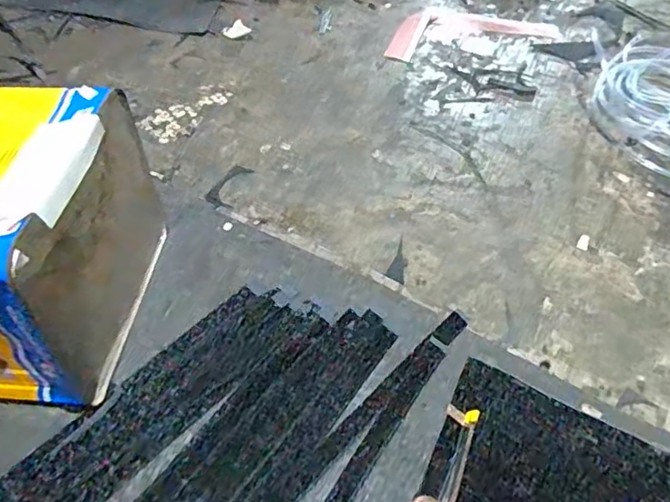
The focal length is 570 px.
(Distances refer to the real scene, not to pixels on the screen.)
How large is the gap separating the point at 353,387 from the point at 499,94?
0.600m

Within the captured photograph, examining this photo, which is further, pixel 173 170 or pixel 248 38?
pixel 248 38

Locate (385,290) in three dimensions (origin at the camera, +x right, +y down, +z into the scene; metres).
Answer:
(0.060, 0.041, 0.678)

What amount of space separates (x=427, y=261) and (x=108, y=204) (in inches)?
15.21

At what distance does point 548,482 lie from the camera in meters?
0.557

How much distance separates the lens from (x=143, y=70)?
982 mm

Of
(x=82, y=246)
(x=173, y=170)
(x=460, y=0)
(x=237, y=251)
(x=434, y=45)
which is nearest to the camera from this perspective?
(x=82, y=246)

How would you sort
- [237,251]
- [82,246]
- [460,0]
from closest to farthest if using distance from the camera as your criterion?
[82,246] < [237,251] < [460,0]

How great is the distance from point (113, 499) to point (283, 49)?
2.483 feet

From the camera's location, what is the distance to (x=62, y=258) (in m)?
0.503

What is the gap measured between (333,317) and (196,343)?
151mm

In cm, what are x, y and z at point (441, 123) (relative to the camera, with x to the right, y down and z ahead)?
(17.6, -21.3, 90.5)

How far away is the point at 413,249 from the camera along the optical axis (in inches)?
29.51

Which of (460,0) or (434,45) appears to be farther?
(460,0)

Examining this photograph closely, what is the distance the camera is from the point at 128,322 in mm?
652

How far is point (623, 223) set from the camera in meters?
0.794

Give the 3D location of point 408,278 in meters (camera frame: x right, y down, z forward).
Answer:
(0.094, 0.030, 0.724)

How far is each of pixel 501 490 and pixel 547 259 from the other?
31.9 cm

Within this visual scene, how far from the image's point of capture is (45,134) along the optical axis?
53.2 centimetres

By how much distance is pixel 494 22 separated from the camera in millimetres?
1105

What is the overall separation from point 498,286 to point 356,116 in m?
0.366

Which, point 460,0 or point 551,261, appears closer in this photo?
point 551,261

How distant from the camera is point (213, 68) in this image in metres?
0.993
